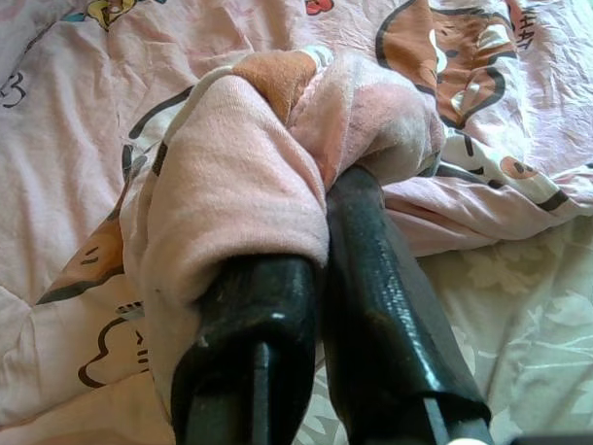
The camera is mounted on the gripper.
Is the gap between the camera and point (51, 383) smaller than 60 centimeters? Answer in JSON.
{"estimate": true}

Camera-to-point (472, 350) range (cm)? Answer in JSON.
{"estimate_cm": 32.4}

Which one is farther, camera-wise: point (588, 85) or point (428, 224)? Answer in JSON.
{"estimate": "point (588, 85)"}

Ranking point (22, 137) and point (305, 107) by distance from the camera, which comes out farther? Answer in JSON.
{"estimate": "point (22, 137)"}

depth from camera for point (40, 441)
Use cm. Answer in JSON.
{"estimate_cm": 24.4}

